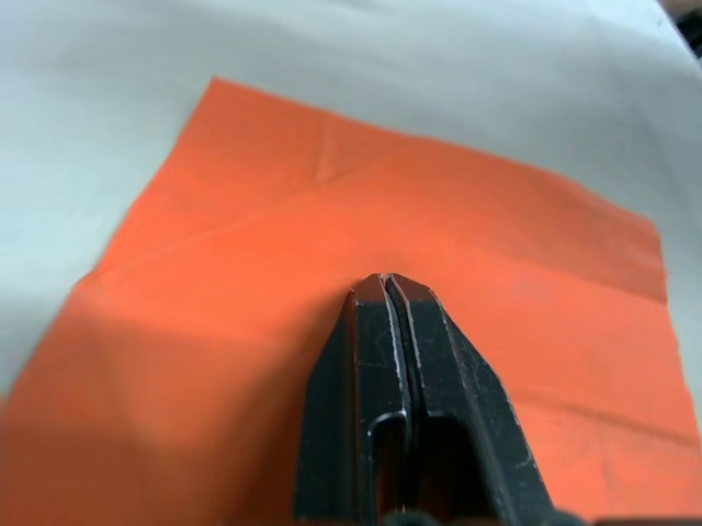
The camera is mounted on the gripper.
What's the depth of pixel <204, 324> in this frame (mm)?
Approximately 88 millimeters.
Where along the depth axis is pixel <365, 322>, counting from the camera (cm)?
Around 7.0 centimeters.
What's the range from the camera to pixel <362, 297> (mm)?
Looks like 77 millimeters.
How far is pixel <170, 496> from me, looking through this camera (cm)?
Roughly 7.3 centimeters.
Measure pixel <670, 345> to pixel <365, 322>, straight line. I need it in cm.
Looks like 8.7 centimeters.
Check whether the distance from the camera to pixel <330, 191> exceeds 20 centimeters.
no
